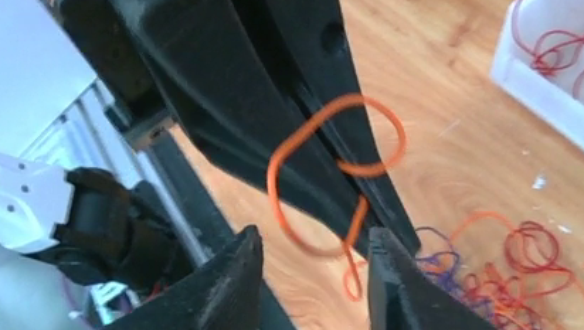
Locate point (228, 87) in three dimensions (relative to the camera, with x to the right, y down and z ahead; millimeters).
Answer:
(-15, -19, 151)

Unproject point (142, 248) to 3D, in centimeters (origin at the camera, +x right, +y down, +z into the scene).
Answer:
(-13.6, 7.7, 57.5)

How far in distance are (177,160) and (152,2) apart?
0.570 meters

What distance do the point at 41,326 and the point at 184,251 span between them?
199 millimetres

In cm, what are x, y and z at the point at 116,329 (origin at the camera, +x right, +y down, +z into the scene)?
(-2.4, 2.3, 8.7)

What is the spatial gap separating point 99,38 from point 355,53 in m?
0.483

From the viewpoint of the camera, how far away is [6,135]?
0.816m

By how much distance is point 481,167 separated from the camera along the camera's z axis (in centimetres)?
48.7

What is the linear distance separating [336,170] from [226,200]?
17.83 inches

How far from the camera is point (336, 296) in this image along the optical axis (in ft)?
1.674

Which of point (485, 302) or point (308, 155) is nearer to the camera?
point (308, 155)

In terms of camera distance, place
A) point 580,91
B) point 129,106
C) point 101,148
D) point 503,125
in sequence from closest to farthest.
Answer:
point 129,106, point 580,91, point 503,125, point 101,148

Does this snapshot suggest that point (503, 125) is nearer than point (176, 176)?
Yes

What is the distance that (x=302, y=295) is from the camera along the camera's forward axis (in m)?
0.527

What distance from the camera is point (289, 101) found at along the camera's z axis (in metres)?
0.168

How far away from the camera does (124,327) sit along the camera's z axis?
0.284 feet

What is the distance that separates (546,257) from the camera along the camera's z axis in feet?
1.413

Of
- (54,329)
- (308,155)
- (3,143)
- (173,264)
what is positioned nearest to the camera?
(308,155)

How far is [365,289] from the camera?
499 mm

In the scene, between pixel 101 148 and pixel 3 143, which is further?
pixel 3 143

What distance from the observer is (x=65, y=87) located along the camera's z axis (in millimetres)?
817

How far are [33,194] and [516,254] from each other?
369 millimetres

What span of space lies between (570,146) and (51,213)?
0.406 meters
